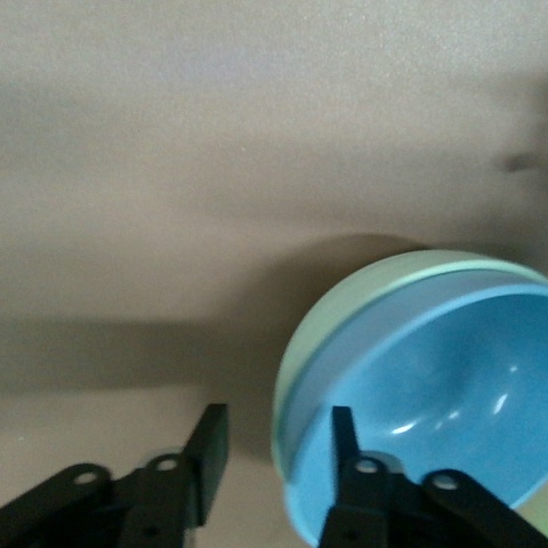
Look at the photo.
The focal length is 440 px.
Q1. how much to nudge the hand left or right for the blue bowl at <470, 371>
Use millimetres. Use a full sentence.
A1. The lateral offset of the blue bowl at <470, 371> from the gripper fingertips is 90 mm right.

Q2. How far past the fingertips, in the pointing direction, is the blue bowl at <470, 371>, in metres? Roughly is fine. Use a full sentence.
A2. Measured along the approach axis, the fingertips are short of the blue bowl at <470, 371> by 0.05 m.

